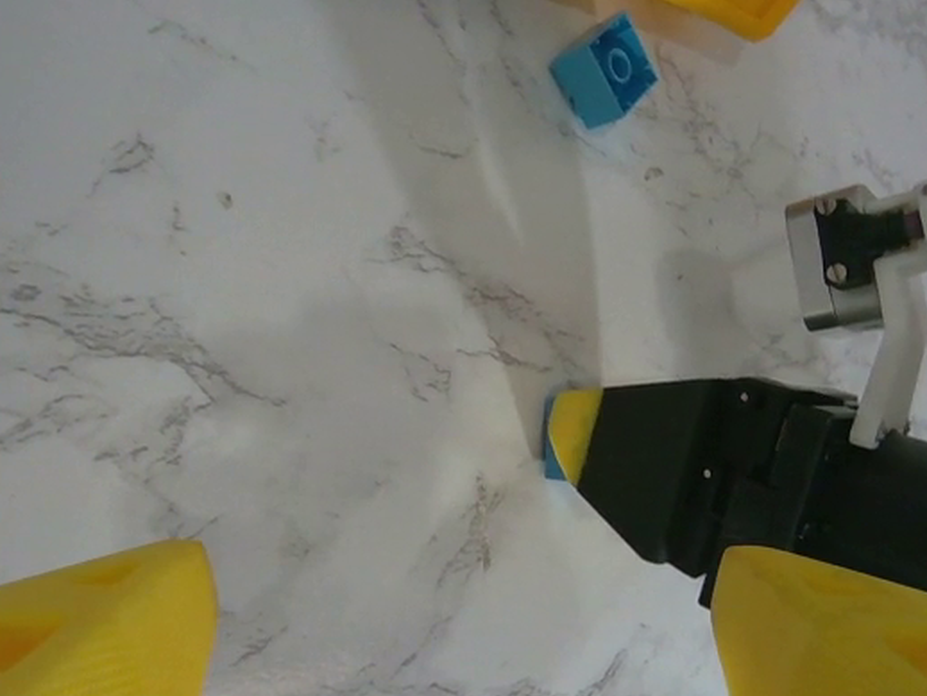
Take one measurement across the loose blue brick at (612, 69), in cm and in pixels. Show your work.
Actual span ≈ 4.0 cm
Opposite edges: (564, 98), (646, 51)
Apparent span = sqrt((646 - 564)^2 + (98 - 51)^2) = 95 px
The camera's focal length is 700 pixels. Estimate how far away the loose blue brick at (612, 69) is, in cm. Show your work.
Distance = focal length * actual span / apparent span = 700 * 4.0 / 95 = 29.5 cm
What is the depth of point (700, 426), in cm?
20.7
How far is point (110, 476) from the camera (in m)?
0.178
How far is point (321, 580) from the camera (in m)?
0.214
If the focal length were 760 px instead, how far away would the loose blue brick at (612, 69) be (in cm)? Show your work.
Distance = focal length * actual span / apparent span = 760 * 4.0 / 95 = 32.0 cm
